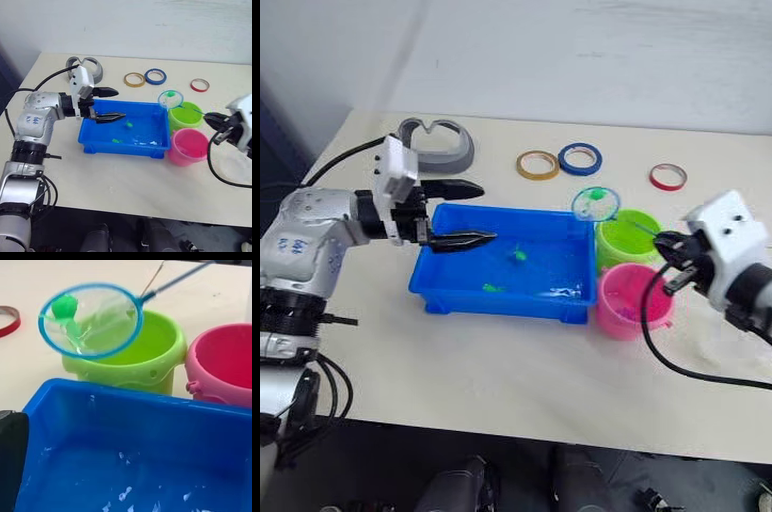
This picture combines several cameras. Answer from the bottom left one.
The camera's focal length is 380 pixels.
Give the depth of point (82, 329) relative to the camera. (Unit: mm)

About 310 mm.

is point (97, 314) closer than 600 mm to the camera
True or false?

true

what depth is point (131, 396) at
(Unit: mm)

Around 276 mm.

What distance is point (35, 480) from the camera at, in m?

The camera is 0.291 m from point (35, 480).

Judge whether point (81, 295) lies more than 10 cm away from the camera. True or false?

true

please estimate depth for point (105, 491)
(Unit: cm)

The camera is 28.1 cm from point (105, 491).

